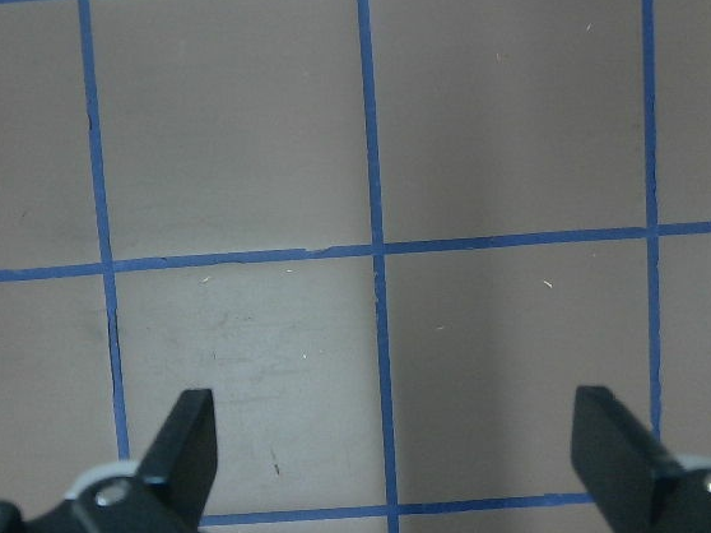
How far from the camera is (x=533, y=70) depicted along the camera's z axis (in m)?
0.512

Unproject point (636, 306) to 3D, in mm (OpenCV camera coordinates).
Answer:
(249, 36, 530)

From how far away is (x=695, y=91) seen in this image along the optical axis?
0.513m

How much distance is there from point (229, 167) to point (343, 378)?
0.212 metres

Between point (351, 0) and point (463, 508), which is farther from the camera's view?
point (463, 508)

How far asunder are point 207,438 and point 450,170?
419mm

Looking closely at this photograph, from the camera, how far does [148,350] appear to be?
0.535 m

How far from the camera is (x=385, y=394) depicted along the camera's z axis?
0.538m

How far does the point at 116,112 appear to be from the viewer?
1.690 ft

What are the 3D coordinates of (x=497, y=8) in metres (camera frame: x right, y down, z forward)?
(0.122, -0.221, 0.507)

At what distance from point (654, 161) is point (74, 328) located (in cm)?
53.3

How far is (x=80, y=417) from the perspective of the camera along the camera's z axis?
21.31 inches

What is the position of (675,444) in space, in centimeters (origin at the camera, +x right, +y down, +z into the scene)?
(29.0, 16.1, 54.2)

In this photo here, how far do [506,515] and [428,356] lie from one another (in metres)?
0.165

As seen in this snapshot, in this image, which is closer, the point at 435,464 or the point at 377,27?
the point at 377,27

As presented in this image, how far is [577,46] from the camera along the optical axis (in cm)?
50.9

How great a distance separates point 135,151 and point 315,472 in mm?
329

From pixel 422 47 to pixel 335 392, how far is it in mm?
312

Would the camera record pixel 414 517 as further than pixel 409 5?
Yes

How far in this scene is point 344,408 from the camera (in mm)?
540

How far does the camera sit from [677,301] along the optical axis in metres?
0.530
